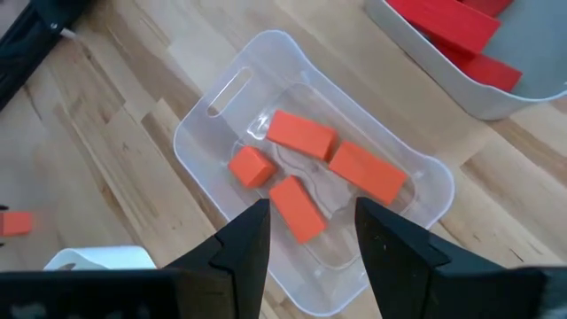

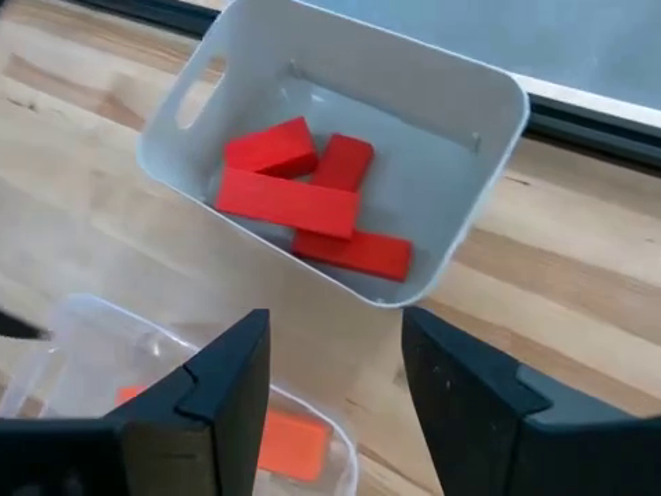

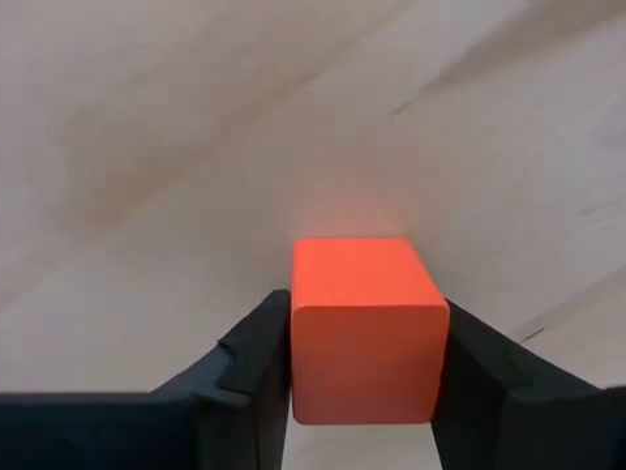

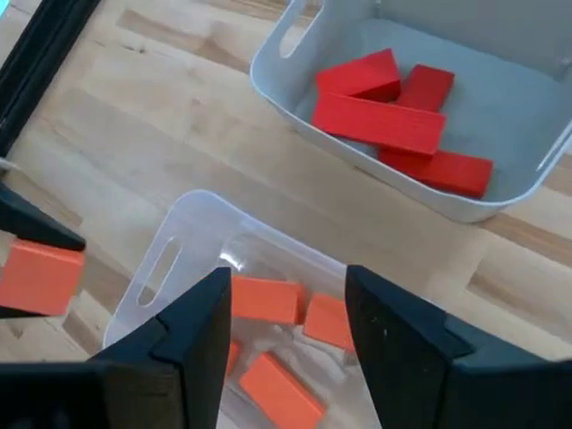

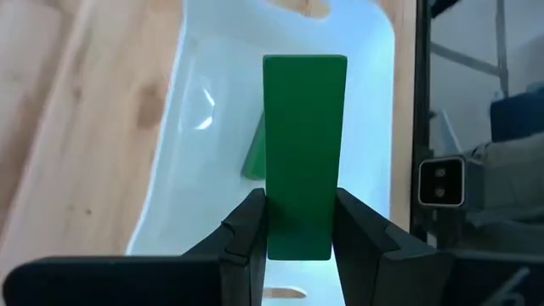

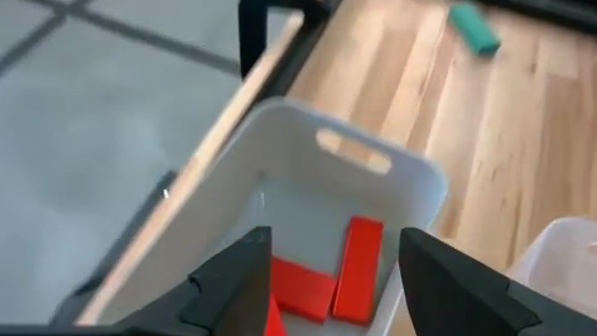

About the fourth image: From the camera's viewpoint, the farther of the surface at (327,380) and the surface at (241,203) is the surface at (241,203).
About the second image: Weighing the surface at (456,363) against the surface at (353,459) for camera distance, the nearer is the surface at (456,363).
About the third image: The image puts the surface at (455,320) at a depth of 8.7 cm.
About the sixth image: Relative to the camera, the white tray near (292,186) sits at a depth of 33.4 cm.
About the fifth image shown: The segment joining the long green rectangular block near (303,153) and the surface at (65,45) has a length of 20.5 cm.
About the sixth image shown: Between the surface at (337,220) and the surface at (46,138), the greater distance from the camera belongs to the surface at (46,138).
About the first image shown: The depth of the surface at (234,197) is 31.9 cm.
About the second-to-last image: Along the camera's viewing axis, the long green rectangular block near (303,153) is 8.9 cm out.
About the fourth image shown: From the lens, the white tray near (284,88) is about 32.1 cm away.
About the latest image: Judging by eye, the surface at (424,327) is 8.9 cm from the camera.
